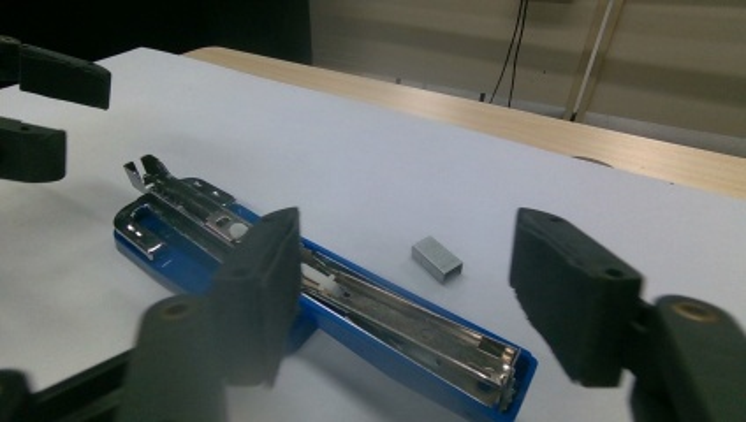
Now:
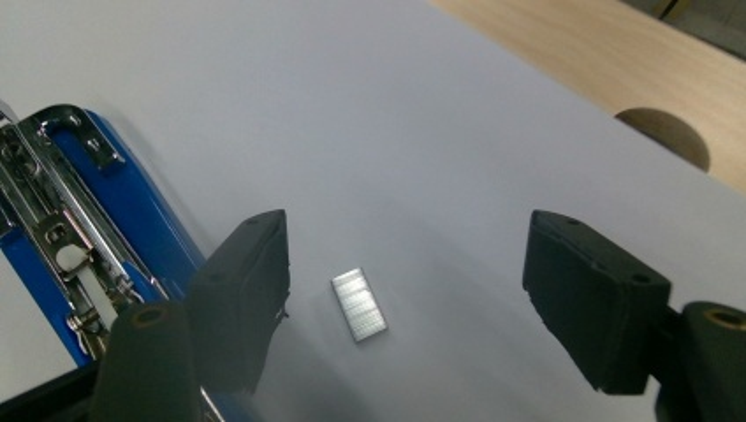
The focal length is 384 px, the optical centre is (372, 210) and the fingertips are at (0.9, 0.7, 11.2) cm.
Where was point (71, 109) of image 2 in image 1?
[196, 180]
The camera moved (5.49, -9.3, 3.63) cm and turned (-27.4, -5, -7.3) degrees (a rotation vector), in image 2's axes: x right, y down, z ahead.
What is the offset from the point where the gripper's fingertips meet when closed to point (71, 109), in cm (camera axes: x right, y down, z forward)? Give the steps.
In image 1: (196, 180)
Lens distortion: small
Corrected for the turn = (196, 180) rotated by (27.4, 5, 7.3) degrees = (226, -48)
Shift in y = -48 - 109 = -157 px
Pixels from centre = -48 - 210 = -258 px
Depth = (focal length * move down - pixels from centre * move ahead) / shift = (384 * (-9.3) - (-258) * 3.63) / (-157) = (-3571.2 - (-936.54)) / (-157) = -2634.66 / (-157) = 16.8 cm
Right of the camera: about -13.3 cm
Down from the camera: about -4.5 cm
From the fingertips = (right, down, depth) - fingertips = (-13.3, -4.5, 16.8) - (0.9, 0.7, 11.2) = (-14.2, -5.2, 5.6) cm
Between the fingers? no
